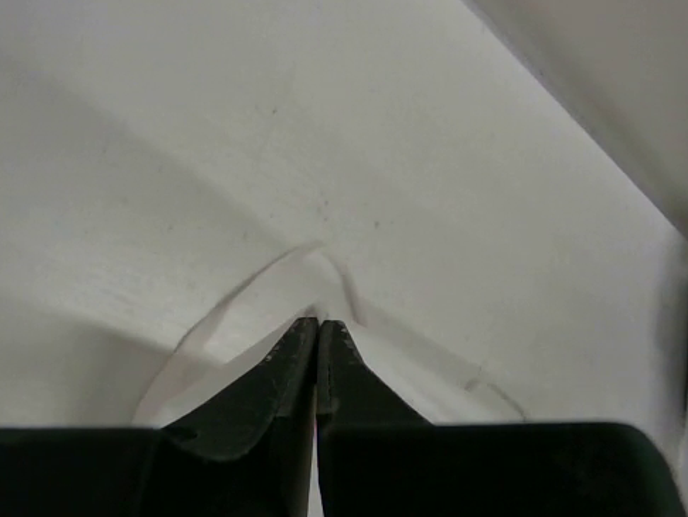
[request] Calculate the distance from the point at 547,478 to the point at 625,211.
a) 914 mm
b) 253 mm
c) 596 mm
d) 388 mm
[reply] c
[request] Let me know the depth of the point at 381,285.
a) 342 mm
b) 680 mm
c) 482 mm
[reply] a
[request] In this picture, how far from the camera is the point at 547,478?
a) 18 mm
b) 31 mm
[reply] b
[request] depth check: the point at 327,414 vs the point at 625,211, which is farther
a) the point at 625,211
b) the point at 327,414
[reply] a
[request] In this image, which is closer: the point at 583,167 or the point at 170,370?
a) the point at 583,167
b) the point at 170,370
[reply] b
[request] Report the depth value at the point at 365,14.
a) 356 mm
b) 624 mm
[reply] a
